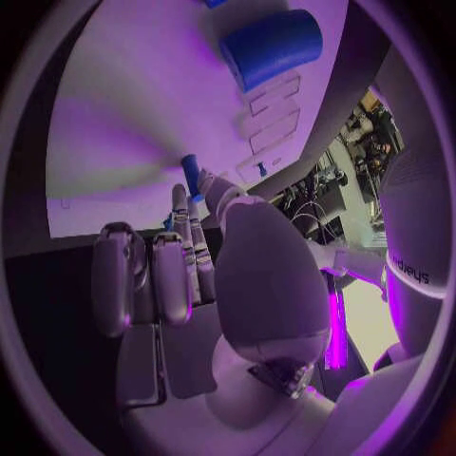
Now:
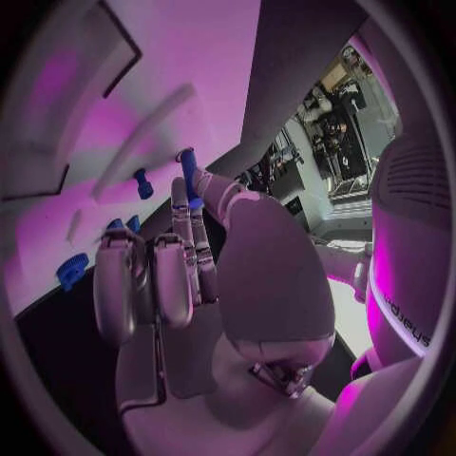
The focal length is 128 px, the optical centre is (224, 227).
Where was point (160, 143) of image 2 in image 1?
[272, 153]
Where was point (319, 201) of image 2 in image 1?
[361, 226]
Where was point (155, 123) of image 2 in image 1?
[276, 145]
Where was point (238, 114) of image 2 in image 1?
[302, 144]
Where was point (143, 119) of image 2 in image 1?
[274, 142]
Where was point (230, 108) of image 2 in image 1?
[299, 142]
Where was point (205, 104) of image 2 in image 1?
[292, 140]
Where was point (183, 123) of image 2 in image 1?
[283, 146]
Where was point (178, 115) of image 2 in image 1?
[283, 143]
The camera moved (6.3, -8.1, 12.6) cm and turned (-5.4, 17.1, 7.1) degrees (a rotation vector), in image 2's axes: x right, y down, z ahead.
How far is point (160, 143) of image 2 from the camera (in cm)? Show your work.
In image 1: (272, 153)
Lens distortion: too large to triangulate
Depth ≈ 8.9 cm
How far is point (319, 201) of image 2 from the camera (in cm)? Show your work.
In image 1: (361, 226)
Lens distortion: too large to triangulate
Depth ≈ 258.9 cm
